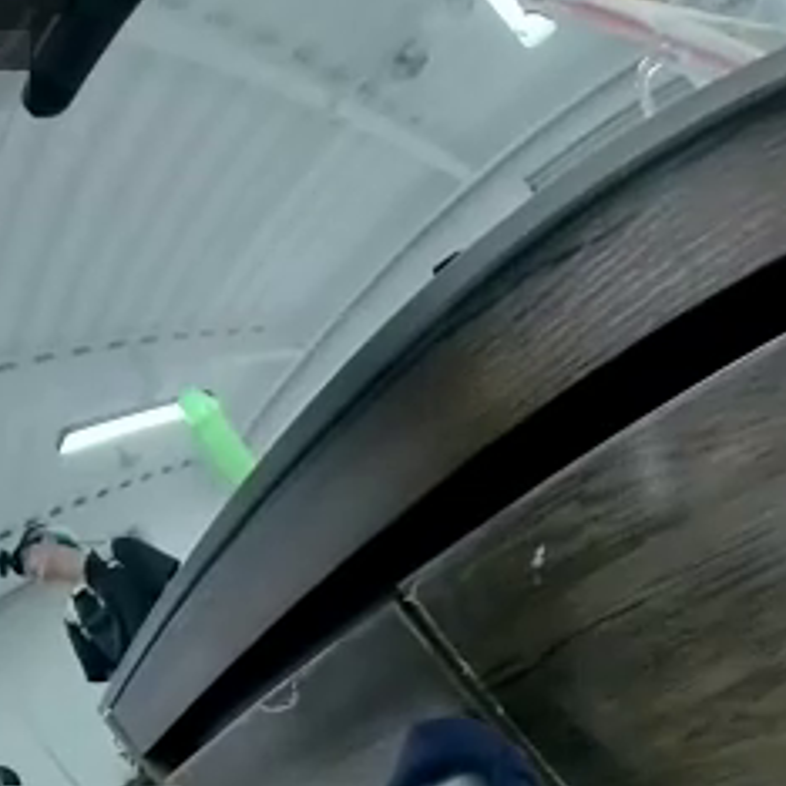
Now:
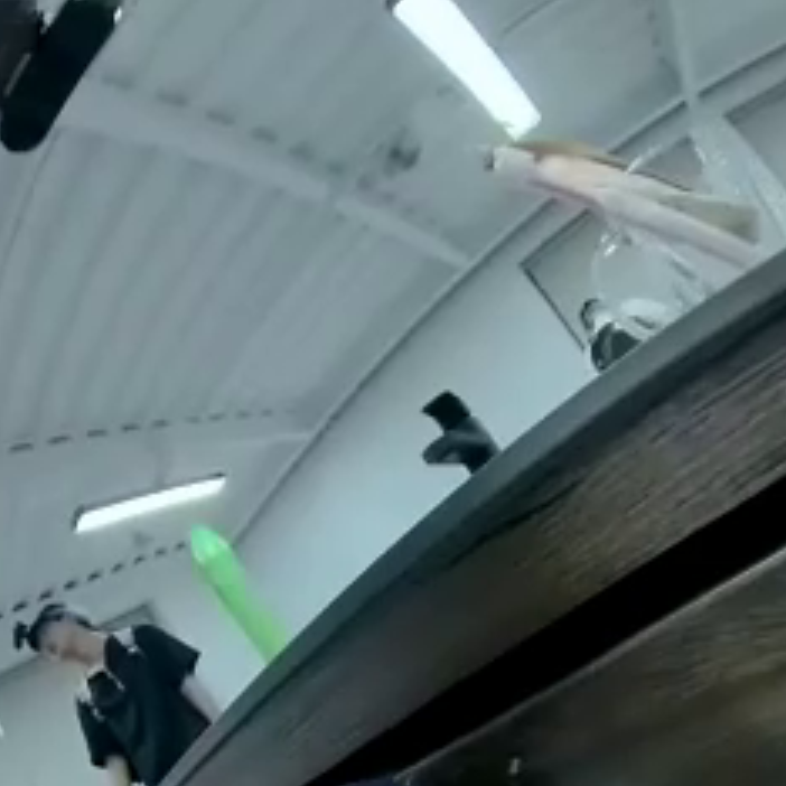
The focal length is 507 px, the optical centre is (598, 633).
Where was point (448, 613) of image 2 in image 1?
[478, 362]
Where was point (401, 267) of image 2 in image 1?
[403, 178]
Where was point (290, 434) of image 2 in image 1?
[281, 352]
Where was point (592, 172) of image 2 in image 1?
[641, 4]
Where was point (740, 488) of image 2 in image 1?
out of view
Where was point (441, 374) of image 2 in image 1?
hidden
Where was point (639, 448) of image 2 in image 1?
[703, 181]
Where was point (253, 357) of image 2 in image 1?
[244, 270]
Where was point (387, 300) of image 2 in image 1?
[386, 213]
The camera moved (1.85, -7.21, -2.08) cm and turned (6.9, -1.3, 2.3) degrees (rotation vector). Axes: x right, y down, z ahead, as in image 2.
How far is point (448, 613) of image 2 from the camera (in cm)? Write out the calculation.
In image 1: (478, 362)
Lens distortion: too large to triangulate
Depth by eye ~ 21.4 cm
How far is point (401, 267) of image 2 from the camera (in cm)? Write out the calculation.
In image 1: (403, 178)
Lens distortion: too large to triangulate
Depth by eye ~ 295.8 cm
